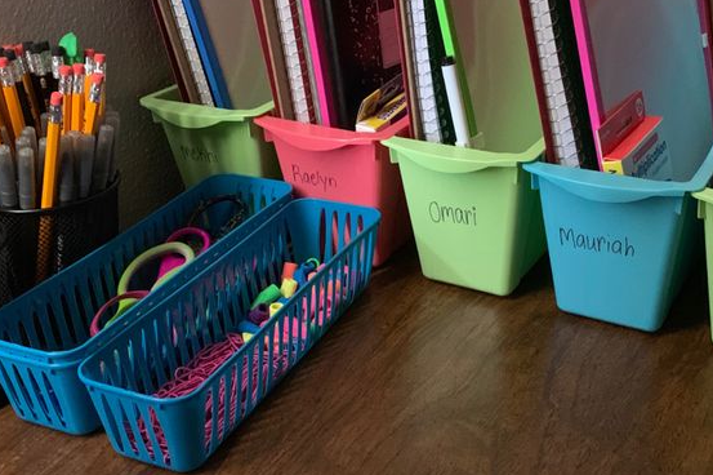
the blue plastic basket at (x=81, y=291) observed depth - 87.0 cm
